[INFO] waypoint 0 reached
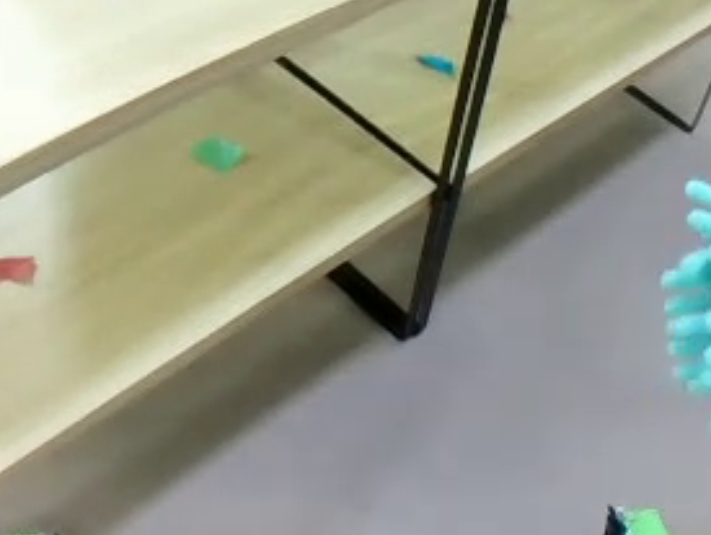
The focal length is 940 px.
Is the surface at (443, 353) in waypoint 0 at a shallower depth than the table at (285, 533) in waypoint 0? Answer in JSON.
{"estimate": false}
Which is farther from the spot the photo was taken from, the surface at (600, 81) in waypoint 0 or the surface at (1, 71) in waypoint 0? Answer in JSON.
{"estimate": "surface at (600, 81) in waypoint 0"}
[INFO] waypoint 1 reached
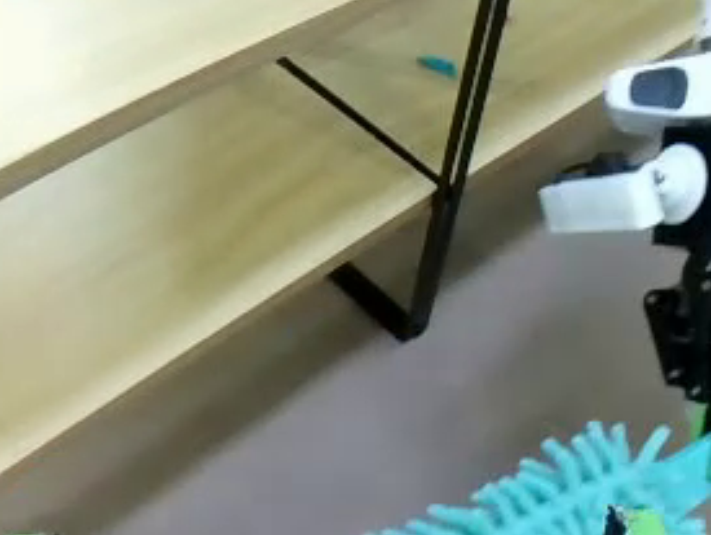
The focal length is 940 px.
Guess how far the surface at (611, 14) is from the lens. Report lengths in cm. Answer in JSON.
{"estimate_cm": 74.3}
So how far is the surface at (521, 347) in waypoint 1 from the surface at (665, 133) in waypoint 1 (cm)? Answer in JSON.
{"estimate_cm": 28.1}
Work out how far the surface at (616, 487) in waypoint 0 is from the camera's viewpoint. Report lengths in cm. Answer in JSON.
{"estimate_cm": 64.0}
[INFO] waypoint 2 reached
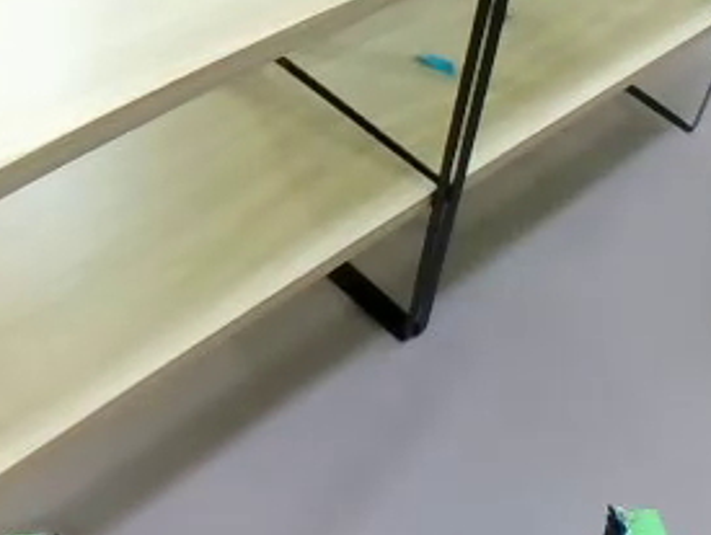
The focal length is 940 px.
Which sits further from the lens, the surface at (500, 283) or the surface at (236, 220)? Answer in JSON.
{"estimate": "surface at (500, 283)"}
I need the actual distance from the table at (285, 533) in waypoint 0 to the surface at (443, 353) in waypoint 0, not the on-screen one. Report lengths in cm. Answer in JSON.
{"estimate_cm": 18.9}
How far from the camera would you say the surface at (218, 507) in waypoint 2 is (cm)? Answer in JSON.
{"estimate_cm": 60.0}
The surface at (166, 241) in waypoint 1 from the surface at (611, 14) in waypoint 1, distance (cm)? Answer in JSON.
{"estimate_cm": 43.0}
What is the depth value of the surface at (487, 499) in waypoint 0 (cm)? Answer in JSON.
{"estimate_cm": 62.5}
